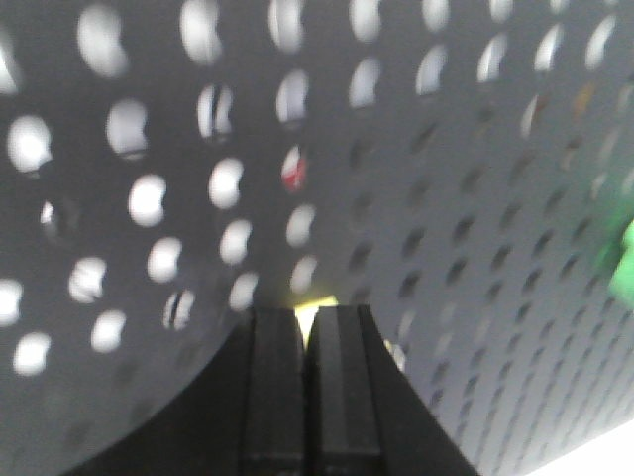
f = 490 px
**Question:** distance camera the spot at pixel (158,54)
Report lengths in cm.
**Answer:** 9.2 cm

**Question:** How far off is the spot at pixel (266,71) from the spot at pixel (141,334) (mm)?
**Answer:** 71 mm

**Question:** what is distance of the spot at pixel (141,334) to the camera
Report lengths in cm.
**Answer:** 12.1 cm

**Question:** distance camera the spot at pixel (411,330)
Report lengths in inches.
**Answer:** 6.2 in

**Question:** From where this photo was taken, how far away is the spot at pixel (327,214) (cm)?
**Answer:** 12.4 cm

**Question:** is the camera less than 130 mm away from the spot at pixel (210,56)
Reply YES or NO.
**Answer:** YES

